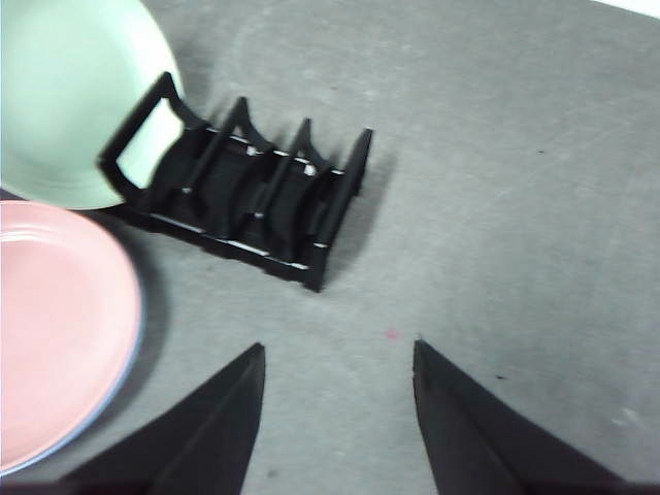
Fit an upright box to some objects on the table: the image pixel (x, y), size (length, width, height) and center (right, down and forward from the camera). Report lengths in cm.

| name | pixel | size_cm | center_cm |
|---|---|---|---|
| black dish rack | [227, 191] | [18.4, 11.3, 7.8] | [-7.1, -5.4, 38.7] |

